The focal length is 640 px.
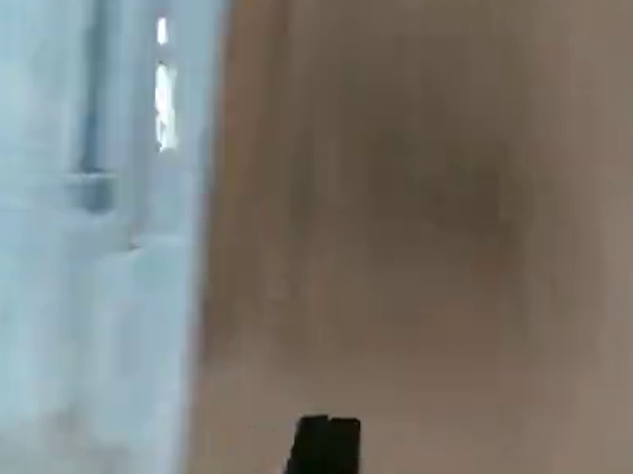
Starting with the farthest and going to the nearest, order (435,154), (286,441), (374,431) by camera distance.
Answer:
(286,441)
(374,431)
(435,154)

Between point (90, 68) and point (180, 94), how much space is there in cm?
3.8

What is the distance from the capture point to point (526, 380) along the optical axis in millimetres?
250

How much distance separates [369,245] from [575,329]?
92 mm

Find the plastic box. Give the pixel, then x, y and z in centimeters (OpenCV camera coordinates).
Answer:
[22, 154], at (-11.8, -3.4, 26.7)

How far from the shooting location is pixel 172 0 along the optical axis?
0.283m

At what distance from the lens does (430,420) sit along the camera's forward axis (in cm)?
27.0

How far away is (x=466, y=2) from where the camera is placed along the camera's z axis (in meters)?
0.251

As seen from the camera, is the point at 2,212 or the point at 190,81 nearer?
the point at 2,212

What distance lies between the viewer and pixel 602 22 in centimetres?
22.7

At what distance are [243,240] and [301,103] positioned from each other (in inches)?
2.79

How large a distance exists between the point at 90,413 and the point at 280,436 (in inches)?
3.36

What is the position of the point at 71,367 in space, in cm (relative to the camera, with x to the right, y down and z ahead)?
(-10.1, 5.4, 27.5)

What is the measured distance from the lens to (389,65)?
269mm

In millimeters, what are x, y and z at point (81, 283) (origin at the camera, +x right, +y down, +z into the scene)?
(-97, 19, 274)

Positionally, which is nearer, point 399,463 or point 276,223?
point 399,463

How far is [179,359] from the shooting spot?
0.961ft

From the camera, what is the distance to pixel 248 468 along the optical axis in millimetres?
317
